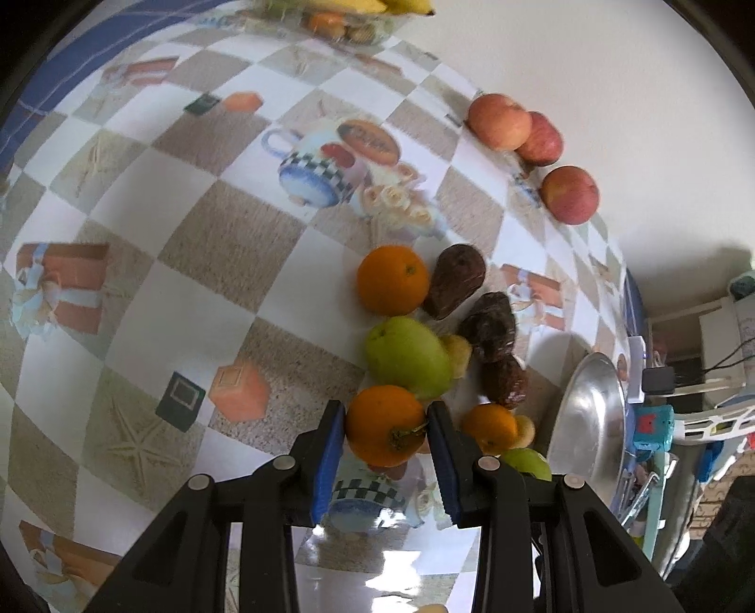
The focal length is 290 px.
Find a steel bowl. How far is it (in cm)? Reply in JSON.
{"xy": [583, 443], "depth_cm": 25.9}
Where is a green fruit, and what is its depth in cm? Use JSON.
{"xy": [407, 356], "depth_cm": 13.3}
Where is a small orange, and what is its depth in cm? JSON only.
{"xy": [391, 277], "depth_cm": 14.1}
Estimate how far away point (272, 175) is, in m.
0.149
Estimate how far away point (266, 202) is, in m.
0.146
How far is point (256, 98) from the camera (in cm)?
14.7
